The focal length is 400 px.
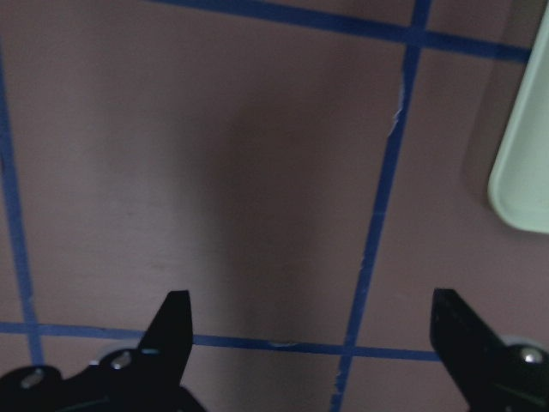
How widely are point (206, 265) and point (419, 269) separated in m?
0.157

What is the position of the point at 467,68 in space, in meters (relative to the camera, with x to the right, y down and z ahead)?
(0.116, -0.085, 0.250)

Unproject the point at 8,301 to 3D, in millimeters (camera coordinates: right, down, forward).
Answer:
(-197, 70, 287)

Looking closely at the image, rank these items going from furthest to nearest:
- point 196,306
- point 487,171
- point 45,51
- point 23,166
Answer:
point 196,306, point 487,171, point 23,166, point 45,51

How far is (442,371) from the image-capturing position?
1.104 feet

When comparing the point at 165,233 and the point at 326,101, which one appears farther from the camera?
the point at 165,233

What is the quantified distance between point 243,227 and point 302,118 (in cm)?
8.5

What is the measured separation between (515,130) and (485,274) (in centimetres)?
11.0

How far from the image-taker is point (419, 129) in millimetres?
262

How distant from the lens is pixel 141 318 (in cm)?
29.9

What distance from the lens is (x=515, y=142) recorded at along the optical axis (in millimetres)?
265

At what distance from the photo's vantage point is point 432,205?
0.282 meters

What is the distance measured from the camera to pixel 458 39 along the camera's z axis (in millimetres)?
244

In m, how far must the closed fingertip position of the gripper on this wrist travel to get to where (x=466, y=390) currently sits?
0.062

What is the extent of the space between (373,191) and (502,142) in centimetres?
8.9

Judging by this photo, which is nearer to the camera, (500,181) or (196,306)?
(500,181)

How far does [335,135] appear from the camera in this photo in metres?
0.260

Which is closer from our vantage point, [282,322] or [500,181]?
[500,181]

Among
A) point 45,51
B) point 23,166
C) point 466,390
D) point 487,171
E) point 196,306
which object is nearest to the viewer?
point 466,390

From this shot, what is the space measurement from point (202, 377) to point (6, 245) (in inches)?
6.83

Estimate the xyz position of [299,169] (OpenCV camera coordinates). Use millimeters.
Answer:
(12, -23, 266)

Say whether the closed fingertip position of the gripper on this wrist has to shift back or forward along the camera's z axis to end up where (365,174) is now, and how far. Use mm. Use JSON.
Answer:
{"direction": "forward", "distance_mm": 111}

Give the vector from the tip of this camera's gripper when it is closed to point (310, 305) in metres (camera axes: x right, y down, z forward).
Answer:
(0.010, 0.038, 0.145)

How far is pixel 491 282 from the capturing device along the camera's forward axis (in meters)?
0.308

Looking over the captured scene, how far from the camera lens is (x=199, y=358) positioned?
0.315 m

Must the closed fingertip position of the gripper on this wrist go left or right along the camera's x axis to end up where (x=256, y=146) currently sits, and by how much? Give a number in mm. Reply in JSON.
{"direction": "left", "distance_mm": 27}

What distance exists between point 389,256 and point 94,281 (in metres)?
0.213
